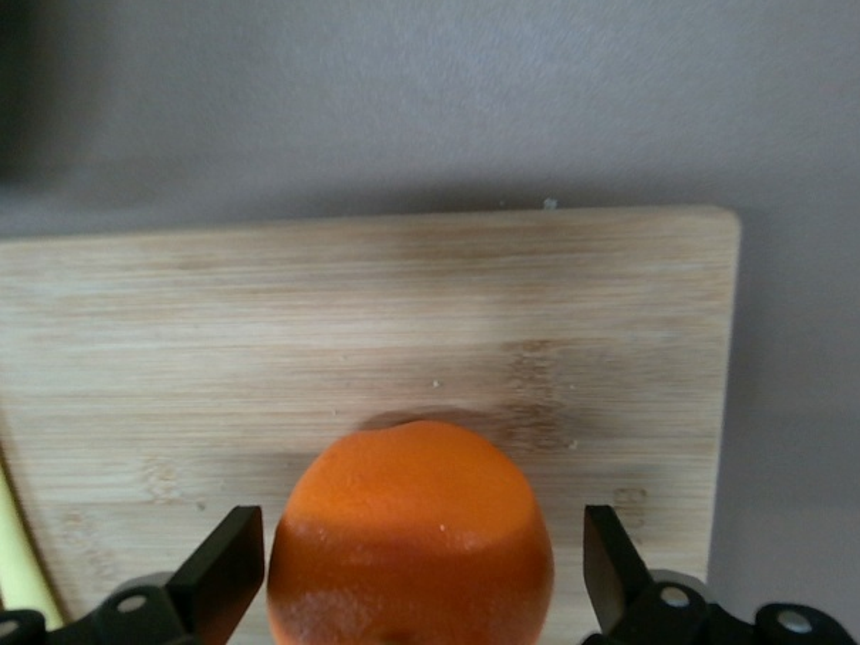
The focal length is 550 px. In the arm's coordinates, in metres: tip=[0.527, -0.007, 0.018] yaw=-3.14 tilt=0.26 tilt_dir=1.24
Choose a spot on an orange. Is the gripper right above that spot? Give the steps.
Orange: at (410, 539)
Going straight down, the gripper lands at: (435, 469)
Gap right in the picture ≈ 0.003 m
Gap up in the picture ≈ 0.025 m (measured parallel to the ground, though from here the point appears below the landing spot)
Picture right, in the arm's axes = (cos(yaw), sin(yaw)) = (cos(-3.14), sin(-3.14)) = (-1.000, -0.002)
Picture up, in the arm's axes = (-sin(yaw), cos(yaw)) = (0.002, -1.000)
Move = gap right × picture right + gap up × picture up = 0.003 × (-1.000, -0.002) + 0.025 × (0.002, -1.000) = (-0.003, -0.025) m
New position = tip + move = (0.527, -0.007) + (-0.003, -0.025) = (0.524, -0.032) m
Length of the move = √((-0.003)² + (-0.025)²) = 0.025 m
Lined up (within 0.02 m)? 0.025 ≥ 0.02, so no
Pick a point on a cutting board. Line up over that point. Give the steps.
Cutting board: at (371, 320)
Going straight down, the gripper lands at: (435, 469)
Gap right in the picture ≈ -0.015 m
Gap up in the picture ≈ 0.058 m
Picture right, in the arm's axes = (cos(yaw), sin(yaw)) = (cos(-3.14), sin(-3.14)) = (-1.000, -0.002)
Picture up, in the arm's axes = (-sin(yaw), cos(yaw)) = (0.002, -1.000)
Move = gap right × picture right + gap up × picture up = -0.015 × (-1.000, -0.002) + 0.058 × (0.002, -1.000) = (0.015, -0.058) m
New position = tip + move = (0.527, -0.007) + (0.015, -0.058) = (0.542, -0.065) m
Length of the move = √(0.015² + (-0.058)²) = 0.060 m
Already lined up (within 0.02 m)? 0.060 ≥ 0.02, so no
